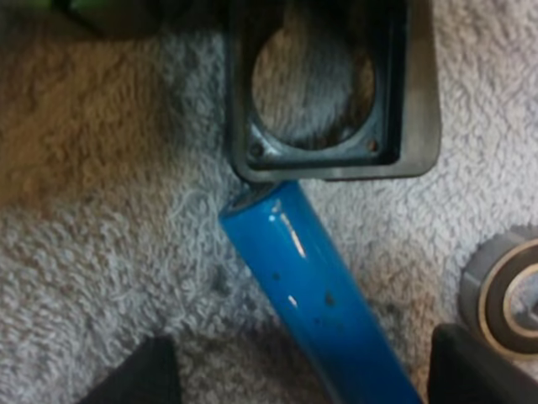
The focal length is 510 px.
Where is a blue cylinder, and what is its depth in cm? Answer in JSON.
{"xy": [271, 225], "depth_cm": 9.6}
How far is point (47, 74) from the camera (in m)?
0.10
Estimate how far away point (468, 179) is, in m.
0.12
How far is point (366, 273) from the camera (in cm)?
12.0
